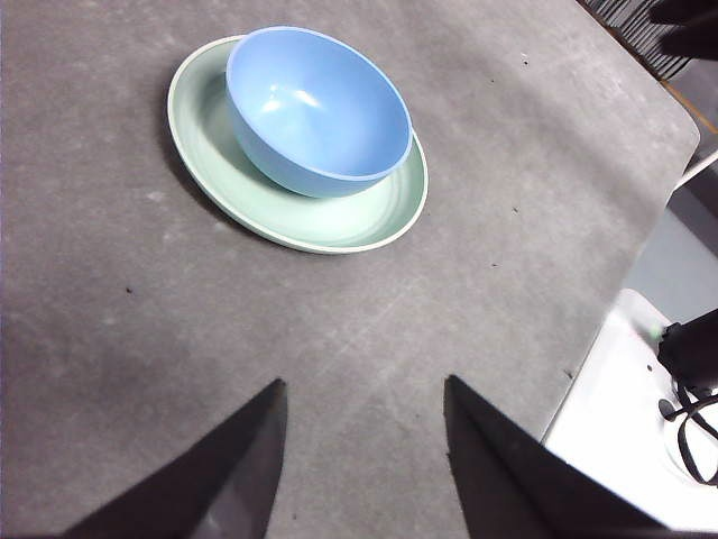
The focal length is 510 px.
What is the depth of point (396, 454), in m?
0.317
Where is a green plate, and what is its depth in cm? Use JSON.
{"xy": [362, 221], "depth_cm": 39.1}
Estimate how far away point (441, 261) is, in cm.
41.5
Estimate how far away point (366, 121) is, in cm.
40.7
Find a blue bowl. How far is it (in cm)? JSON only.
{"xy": [322, 122], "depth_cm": 41.5}
